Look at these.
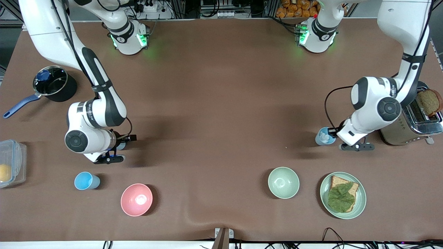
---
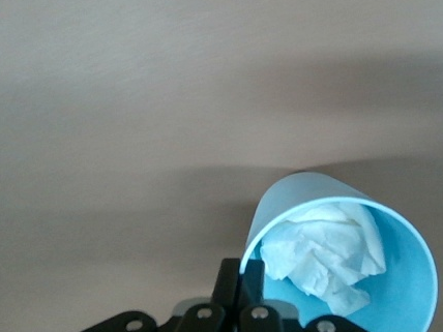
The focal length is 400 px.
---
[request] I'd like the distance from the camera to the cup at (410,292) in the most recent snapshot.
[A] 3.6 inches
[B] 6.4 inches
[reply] B
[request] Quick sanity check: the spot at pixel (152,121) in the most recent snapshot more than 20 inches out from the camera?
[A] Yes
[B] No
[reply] B
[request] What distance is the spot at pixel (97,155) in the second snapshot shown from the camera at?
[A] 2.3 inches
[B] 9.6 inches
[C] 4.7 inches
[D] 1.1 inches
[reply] B
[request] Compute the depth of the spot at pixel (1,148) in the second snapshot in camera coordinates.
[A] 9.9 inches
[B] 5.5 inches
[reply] A
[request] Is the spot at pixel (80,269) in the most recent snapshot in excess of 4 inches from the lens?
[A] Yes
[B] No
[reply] A
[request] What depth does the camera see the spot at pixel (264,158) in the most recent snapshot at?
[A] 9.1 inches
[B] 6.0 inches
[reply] A
